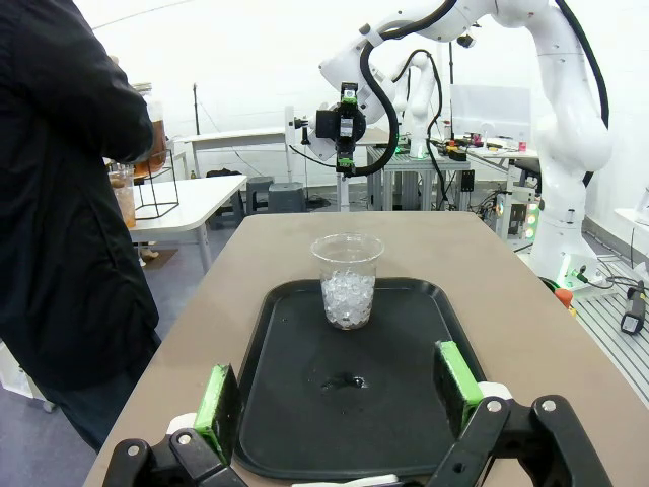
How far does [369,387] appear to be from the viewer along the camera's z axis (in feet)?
1.238

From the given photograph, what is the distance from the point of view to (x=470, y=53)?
3337 mm

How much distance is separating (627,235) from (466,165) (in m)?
1.565

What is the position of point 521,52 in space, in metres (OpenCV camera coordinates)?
(2.182, -2.194, 3.257)

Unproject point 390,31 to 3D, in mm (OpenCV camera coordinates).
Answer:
(132, -439, 644)

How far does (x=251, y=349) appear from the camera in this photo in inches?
16.67

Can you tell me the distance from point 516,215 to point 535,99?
189.0 centimetres

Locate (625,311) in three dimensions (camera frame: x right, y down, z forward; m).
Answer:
(0.650, 0.135, 0.598)

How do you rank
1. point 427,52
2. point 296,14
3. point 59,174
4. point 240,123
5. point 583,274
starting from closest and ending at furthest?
point 59,174 → point 583,274 → point 427,52 → point 296,14 → point 240,123

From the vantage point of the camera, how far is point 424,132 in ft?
7.753

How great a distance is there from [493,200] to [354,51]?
2.275 metres

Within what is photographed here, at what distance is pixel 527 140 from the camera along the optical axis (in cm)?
213.5

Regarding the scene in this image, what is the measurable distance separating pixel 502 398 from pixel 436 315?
1.360 feet

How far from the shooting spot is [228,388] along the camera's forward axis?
12.6 cm

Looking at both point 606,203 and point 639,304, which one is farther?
point 606,203

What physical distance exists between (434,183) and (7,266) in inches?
98.74

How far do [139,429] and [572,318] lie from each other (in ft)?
1.924

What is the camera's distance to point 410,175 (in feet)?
8.617

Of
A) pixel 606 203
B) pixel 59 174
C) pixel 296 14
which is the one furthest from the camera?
pixel 296 14

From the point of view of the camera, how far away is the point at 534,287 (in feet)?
1.790

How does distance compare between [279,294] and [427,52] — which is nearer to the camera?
[279,294]

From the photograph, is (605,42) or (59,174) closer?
(59,174)

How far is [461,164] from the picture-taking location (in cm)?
233.6
